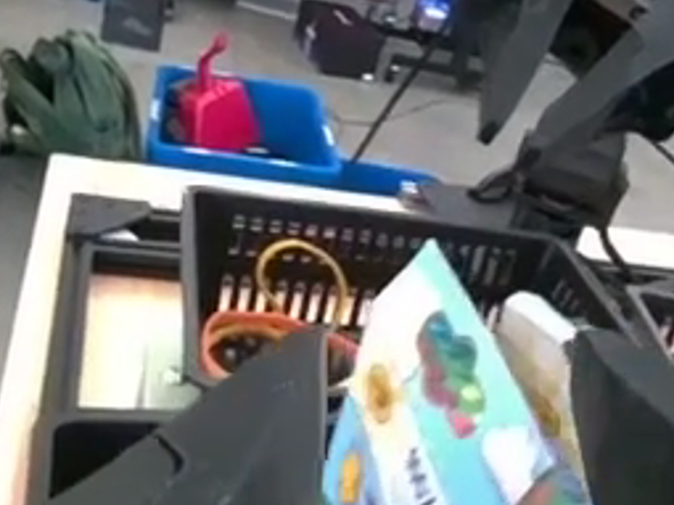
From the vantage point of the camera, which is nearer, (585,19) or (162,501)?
(162,501)

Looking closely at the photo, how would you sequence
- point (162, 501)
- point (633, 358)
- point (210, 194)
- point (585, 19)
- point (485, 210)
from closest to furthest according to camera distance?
1. point (162, 501)
2. point (633, 358)
3. point (585, 19)
4. point (210, 194)
5. point (485, 210)

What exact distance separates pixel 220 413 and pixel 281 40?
4090mm

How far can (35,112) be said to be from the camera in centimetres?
238.8

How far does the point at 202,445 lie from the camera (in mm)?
75

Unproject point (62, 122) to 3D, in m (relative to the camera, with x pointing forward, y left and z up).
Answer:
(2.407, 0.762, 0.362)

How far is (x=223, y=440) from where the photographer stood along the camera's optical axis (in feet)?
0.25

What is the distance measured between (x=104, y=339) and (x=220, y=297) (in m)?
0.26

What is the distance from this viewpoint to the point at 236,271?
1.050 ft

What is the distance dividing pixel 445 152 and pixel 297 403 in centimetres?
332.1

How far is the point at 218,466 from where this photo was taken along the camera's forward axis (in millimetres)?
71

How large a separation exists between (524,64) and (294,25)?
415.5 cm

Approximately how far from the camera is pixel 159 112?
7.176 feet

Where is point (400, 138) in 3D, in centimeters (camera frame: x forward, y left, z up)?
(335.4, -25.2, 44.9)

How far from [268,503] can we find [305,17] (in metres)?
4.23

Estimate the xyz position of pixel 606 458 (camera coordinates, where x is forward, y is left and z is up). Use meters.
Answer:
(0.093, -0.030, -0.023)

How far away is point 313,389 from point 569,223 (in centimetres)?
64.9

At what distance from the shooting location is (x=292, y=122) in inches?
93.83

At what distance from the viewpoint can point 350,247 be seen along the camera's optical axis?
0.33m

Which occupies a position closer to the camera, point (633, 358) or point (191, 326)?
point (633, 358)

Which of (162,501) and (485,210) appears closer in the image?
(162,501)

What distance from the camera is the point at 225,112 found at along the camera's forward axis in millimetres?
2302

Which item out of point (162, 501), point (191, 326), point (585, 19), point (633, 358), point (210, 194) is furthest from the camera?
point (210, 194)
